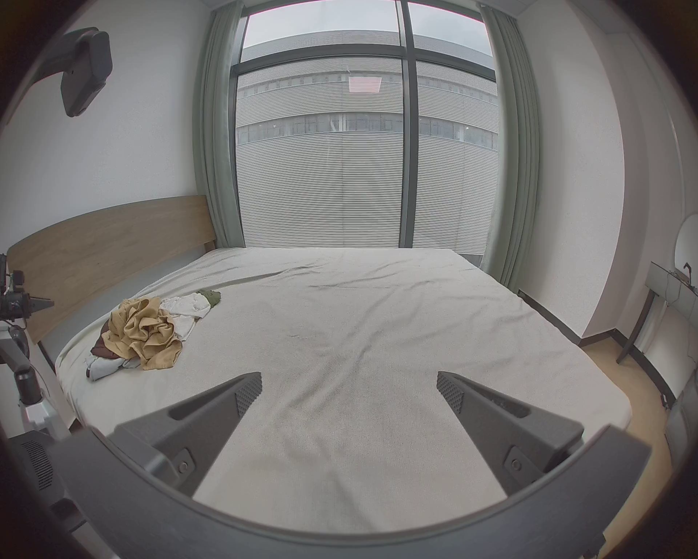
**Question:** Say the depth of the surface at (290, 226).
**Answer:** That's 148.8 cm.

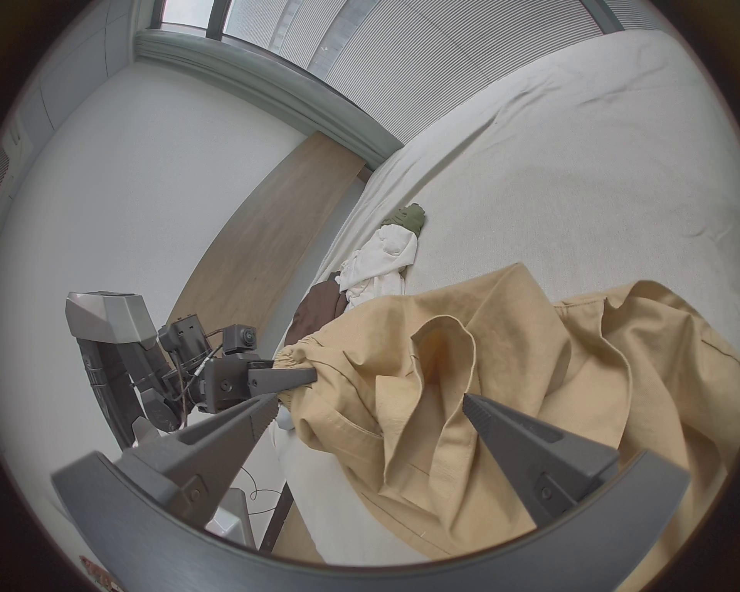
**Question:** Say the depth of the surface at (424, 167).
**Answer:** That's 52.1 cm.

